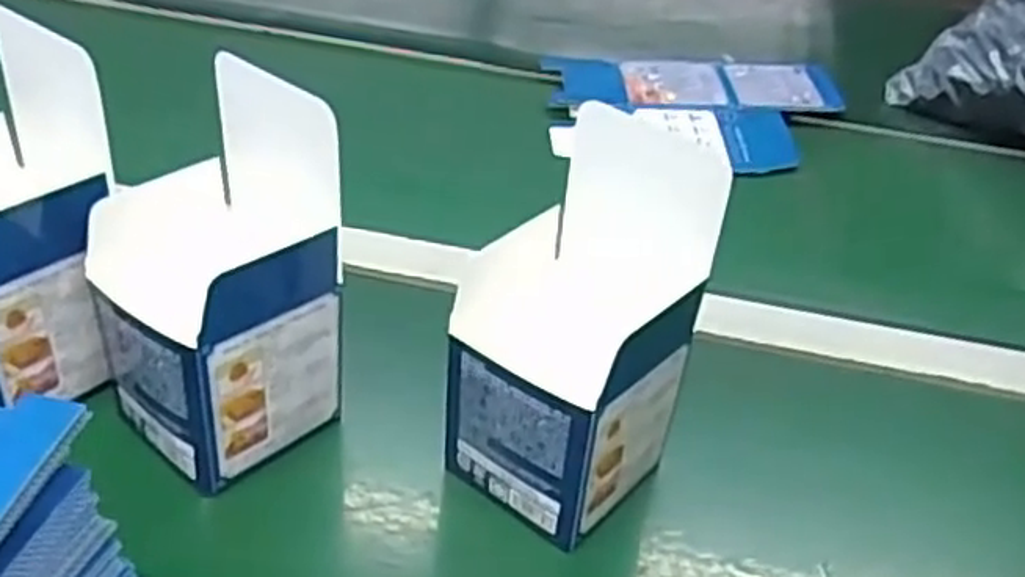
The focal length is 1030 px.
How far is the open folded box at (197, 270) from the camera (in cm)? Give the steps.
Edges: (216, 52), (228, 482)
Physical size ≈ 20.5 cm
Apparent size = √((228 − 216)² + (482 − 52)²) = 430 px
Distance from the camera = focal length × physical size ÷ apparent size = 1030 × 20.5 ÷ 430 = 49.1 cm
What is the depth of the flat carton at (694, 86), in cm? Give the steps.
Edges: (549, 103), (843, 111)
Physical size ≈ 23.6 cm
Apparent size = √((843 − 549)² + (111 − 103)²) = 294 px
Distance from the camera = focal length × physical size ÷ apparent size = 1030 × 23.6 ÷ 294 = 82.7 cm
